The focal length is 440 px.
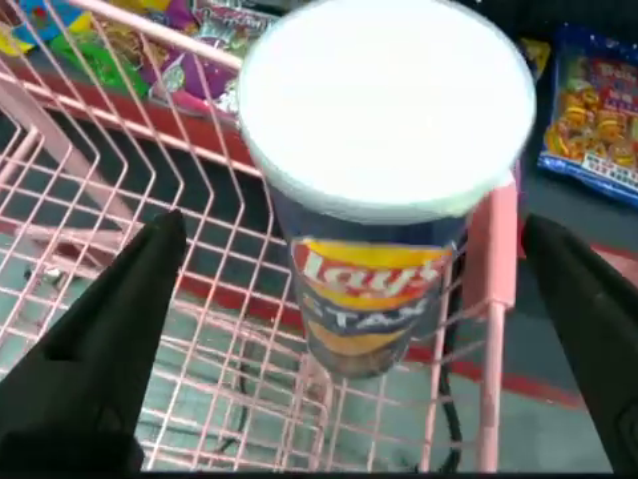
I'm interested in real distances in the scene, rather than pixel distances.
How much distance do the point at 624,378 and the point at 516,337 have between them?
829 millimetres

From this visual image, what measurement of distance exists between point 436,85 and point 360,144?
2.5cm

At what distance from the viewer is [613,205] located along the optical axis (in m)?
0.480

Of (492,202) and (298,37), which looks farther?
(492,202)

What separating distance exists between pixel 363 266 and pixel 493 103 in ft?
0.173

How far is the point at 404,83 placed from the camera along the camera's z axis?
0.106 meters

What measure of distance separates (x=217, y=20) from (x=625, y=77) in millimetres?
493

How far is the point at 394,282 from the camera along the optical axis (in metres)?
0.128

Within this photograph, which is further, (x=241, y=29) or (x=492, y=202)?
(x=241, y=29)

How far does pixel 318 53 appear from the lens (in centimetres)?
11.0

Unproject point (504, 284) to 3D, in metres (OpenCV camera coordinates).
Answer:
(0.082, 0.020, 0.189)

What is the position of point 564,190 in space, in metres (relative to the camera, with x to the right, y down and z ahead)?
(0.275, -0.054, 0.478)

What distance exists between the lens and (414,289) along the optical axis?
13.6 cm

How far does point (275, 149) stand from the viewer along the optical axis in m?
0.100

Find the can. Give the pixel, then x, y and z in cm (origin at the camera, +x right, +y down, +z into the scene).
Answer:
[384, 200], at (1.5, -0.9, 9.6)

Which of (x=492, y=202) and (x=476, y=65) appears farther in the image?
(x=492, y=202)

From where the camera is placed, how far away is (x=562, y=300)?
0.107m

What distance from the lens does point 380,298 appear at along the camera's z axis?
0.447ft
